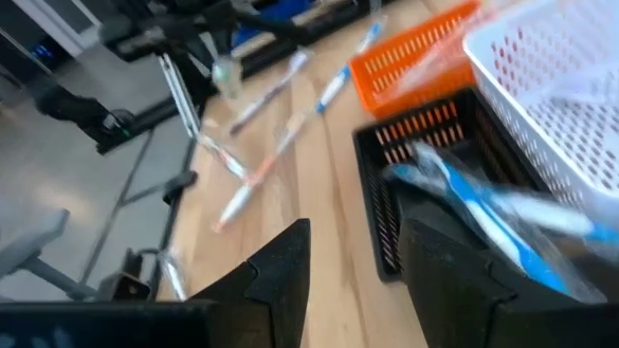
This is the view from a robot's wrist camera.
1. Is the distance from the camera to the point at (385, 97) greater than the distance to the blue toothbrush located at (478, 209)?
Yes.
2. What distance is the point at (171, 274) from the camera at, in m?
0.381 m.
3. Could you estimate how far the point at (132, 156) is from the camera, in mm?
2844 mm.
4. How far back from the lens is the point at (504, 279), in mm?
64 mm.
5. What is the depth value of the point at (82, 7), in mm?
4790 mm.
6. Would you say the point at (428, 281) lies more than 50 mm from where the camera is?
Yes.
